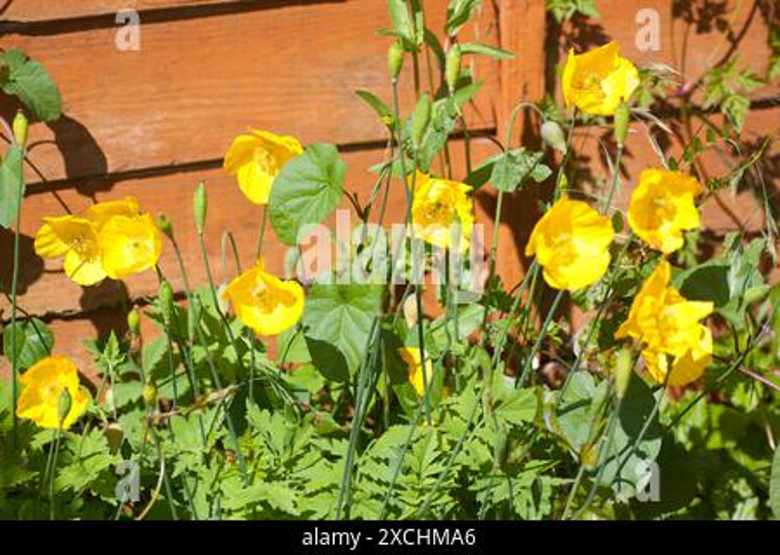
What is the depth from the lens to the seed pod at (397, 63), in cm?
281.1
